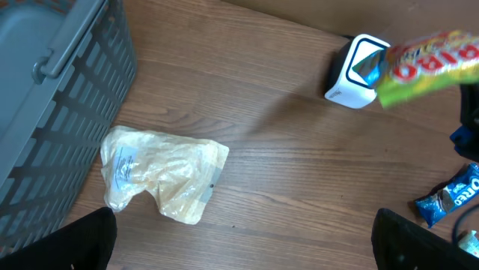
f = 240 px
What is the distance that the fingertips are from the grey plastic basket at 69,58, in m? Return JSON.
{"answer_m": 0.191}
